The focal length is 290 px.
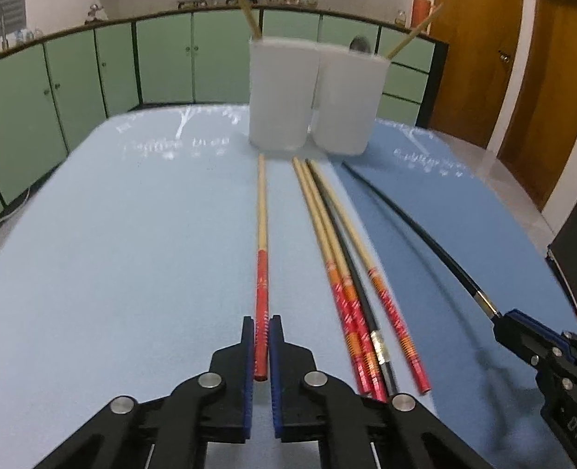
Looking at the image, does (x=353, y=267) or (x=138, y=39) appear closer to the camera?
(x=353, y=267)

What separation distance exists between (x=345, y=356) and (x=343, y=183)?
6.93 inches

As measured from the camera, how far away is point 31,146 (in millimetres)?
913

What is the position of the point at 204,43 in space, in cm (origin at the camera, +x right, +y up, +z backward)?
(-52.7, 129.6, -153.9)

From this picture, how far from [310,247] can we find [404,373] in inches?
4.23

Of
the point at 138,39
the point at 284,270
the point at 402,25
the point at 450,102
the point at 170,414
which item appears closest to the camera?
the point at 170,414

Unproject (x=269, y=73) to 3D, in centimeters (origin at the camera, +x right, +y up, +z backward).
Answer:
(-1.5, 16.1, -25.1)

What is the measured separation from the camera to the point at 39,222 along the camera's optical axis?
188 mm

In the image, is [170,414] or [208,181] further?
[208,181]

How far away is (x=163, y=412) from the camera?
5.6 cm

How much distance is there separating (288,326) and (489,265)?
0.200 metres

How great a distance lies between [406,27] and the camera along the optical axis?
1.381 metres

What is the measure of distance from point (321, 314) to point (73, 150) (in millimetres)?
1709

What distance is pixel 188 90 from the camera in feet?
5.852

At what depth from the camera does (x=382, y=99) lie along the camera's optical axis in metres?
1.678

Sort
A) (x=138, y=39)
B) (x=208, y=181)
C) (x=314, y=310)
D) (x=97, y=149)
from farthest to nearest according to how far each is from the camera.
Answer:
(x=138, y=39), (x=97, y=149), (x=208, y=181), (x=314, y=310)

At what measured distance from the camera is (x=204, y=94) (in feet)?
5.922

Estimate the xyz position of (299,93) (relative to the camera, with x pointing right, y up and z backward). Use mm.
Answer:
(14, 147, -272)

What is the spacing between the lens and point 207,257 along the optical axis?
0.606 feet

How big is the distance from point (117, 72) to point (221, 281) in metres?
2.050

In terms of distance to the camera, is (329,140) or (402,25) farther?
(402,25)

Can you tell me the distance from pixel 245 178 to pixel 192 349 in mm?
168

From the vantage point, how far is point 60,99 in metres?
1.013
